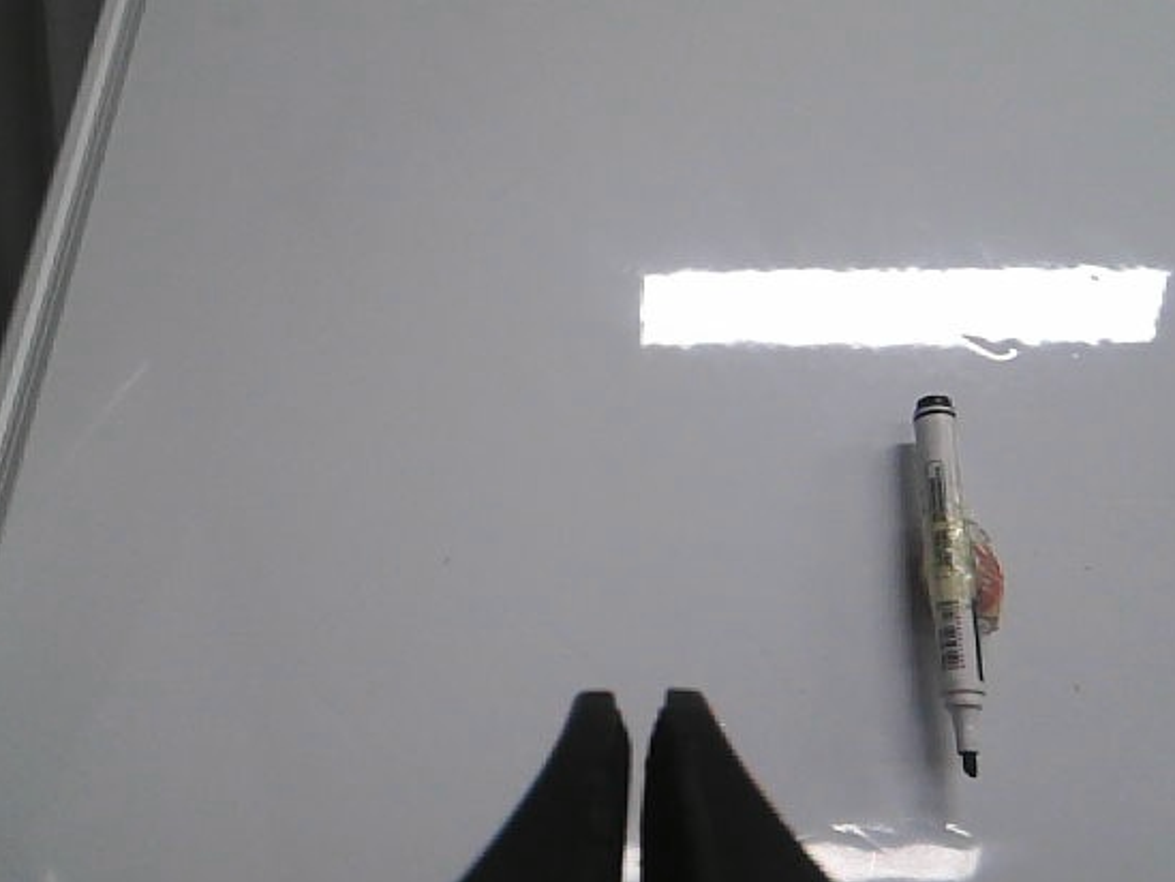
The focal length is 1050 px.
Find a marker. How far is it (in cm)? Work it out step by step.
Position in the image: (947, 540)
Edge pixels: (930, 397), (972, 776)
Span in the image = √((972 - 930)² + (776 - 397)²) = 381 px
Physical span ≈ 13.7 cm
Depth = focal length · physical span / span in the image = 1050 · 13.7 / 381 = 37.8 cm
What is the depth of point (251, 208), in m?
0.442
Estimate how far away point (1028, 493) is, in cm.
40.5
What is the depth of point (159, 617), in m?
0.364
